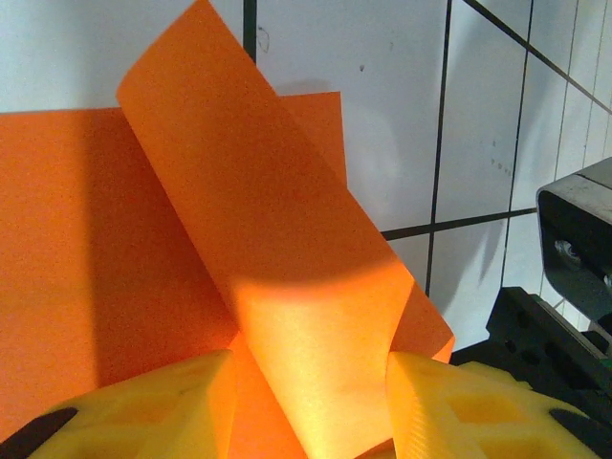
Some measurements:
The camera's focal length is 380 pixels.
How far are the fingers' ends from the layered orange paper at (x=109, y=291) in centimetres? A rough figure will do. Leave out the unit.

5

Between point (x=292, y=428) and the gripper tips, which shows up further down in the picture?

point (x=292, y=428)

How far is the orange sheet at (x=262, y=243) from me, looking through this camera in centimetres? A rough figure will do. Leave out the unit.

7

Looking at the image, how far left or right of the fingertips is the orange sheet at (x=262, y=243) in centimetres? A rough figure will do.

left by 1

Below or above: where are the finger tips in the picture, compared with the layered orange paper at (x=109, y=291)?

below

